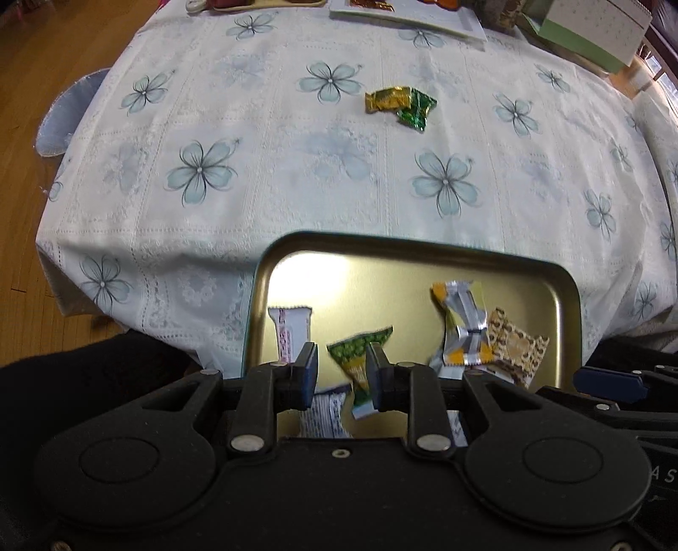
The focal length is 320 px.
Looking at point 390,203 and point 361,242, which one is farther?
point 390,203

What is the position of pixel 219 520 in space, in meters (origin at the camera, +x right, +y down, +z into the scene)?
(-0.020, 0.041, 0.038)

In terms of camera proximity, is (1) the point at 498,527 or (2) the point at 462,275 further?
(2) the point at 462,275

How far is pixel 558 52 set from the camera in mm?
399

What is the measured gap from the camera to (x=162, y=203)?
28.0cm

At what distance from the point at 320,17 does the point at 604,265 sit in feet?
1.750

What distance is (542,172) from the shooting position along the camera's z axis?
1.070 feet

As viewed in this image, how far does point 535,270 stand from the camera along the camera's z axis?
0.911 feet

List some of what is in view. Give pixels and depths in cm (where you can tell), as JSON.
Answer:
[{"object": "green pack", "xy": [360, 352]}, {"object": "floral tablecloth", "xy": [339, 169], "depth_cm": 30.2}, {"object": "green candy", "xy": [418, 109], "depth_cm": 31.1}, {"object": "white plate", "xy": [406, 13], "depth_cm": 37.6}, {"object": "gold tray", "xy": [360, 288], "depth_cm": 27.2}, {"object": "gold candy", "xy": [388, 98], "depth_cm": 30.5}]

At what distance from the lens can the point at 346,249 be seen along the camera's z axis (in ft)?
0.894

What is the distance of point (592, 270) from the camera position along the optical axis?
0.304 m

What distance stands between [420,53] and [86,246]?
49.1 centimetres

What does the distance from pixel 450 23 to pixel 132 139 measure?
516 mm

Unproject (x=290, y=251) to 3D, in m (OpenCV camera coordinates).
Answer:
(-0.045, -0.022, 0.270)

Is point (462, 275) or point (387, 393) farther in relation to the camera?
point (462, 275)

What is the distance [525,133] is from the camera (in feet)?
1.110

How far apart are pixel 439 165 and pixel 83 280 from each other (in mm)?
428

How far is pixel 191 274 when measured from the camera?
0.299 metres
